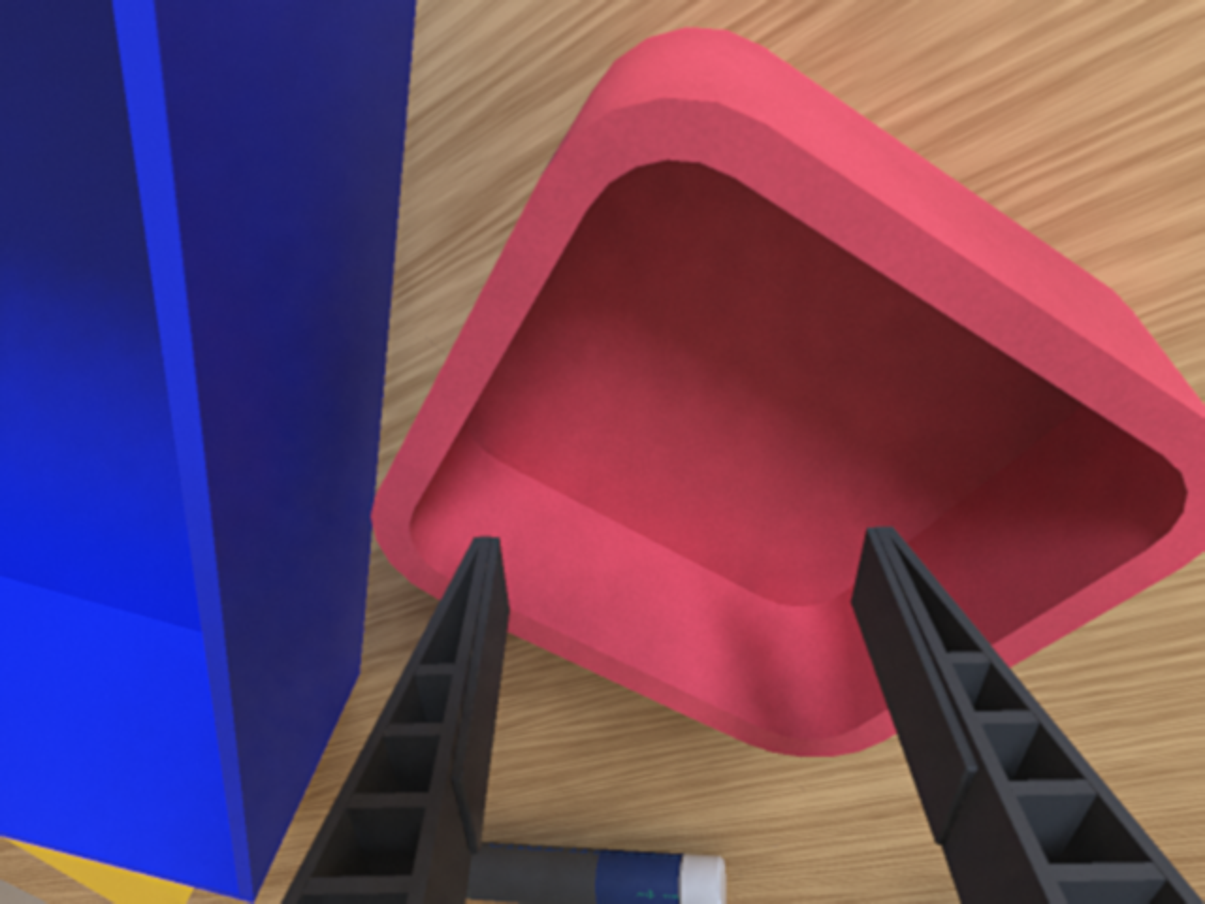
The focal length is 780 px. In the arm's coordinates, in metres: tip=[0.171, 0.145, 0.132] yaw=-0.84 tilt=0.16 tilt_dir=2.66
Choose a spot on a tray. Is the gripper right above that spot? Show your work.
Tray: pixel (784, 405)
Spot straight below the gripper: (694, 430)
Gap right in the picture ~ 0.017 m
Gap up in the picture ~ 0.007 m
Picture right, in the arm's axes = (cos(yaw), sin(yaw)) = (cos(-0.84), sin(-0.84)) = (0.667, -0.745)
Picture up, in the arm's axes = (-sin(yaw), cos(yaw)) = (0.745, 0.667)
Move = gap right * picture right + gap up * picture up = 0.017 * (0.667, -0.745) + 0.007 * (0.745, 0.667) = (0.017, -0.008) m
New position = tip + move = (0.171, 0.145) + (0.017, -0.008) = (0.188, 0.137) m
Distance to move = sqrt(0.017**2 + (-0.008)**2) = 0.019 m
Lined up (within 0.02 m)? 0.019 < 0.02, so yes
